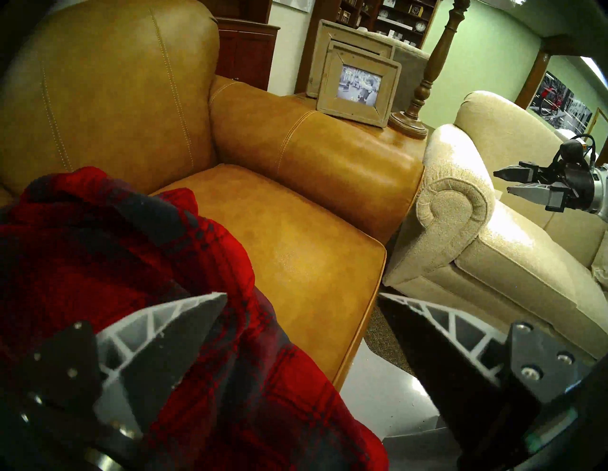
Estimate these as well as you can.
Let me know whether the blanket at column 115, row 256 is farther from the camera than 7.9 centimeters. Yep
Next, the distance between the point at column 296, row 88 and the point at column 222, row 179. Just about 303.1 centimeters.
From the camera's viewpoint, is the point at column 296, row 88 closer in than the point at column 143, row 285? Nope
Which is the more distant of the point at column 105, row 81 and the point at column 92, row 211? The more distant is the point at column 105, row 81.
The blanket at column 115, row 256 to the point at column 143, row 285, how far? roughly 3.6 centimeters
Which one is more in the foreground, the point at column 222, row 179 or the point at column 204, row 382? Looks like the point at column 204, row 382.
